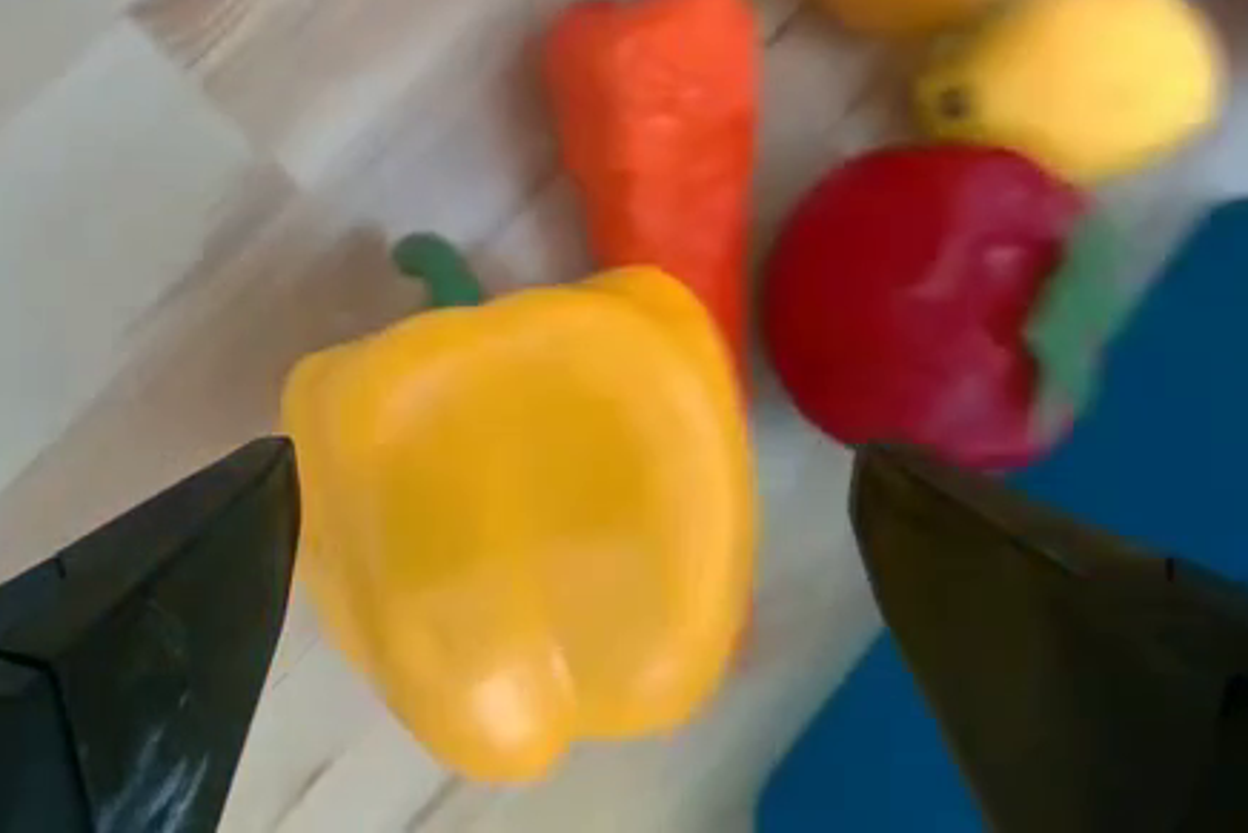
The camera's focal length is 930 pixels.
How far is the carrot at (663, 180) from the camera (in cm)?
18.3
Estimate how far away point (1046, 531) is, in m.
0.080
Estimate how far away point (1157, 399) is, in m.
0.231
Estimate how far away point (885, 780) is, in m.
0.210
